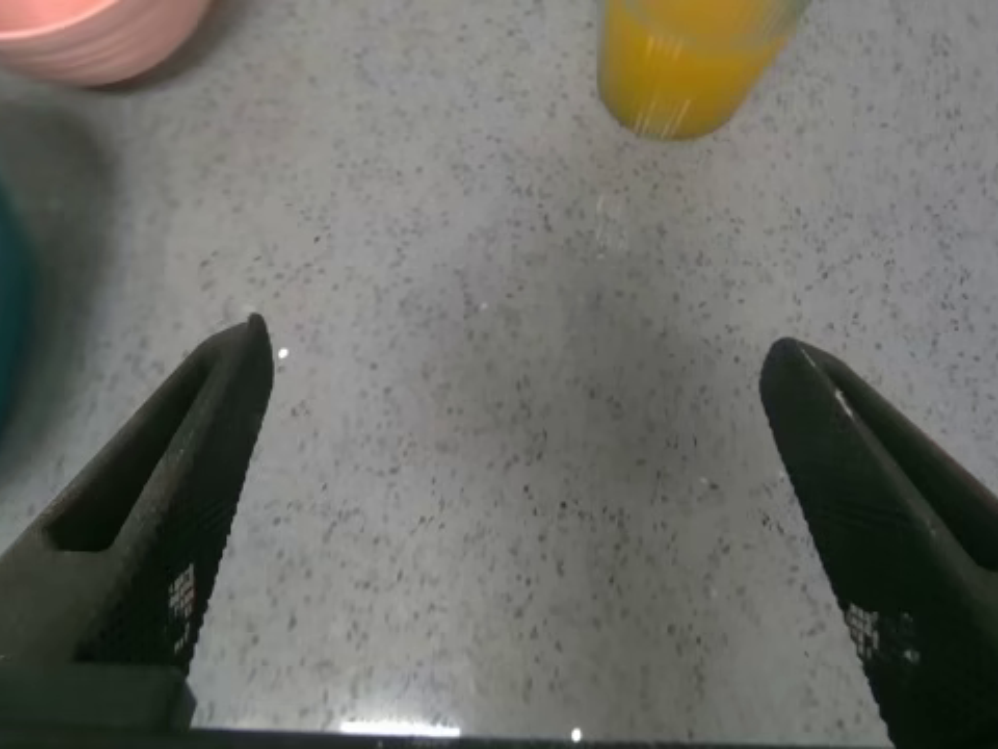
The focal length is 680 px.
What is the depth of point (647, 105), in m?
0.29
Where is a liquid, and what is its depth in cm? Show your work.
Pixel: (687, 53)
Edges: (599, 69), (764, 69)
Size in the image = 764 − 599 = 165 px
Real size ≈ 6.8 cm
Depth = focal length × real size ÷ size in the image = 680 × 6.8 ÷ 165 = 28.0 cm
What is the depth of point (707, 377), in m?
0.29
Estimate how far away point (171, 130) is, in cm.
33.4
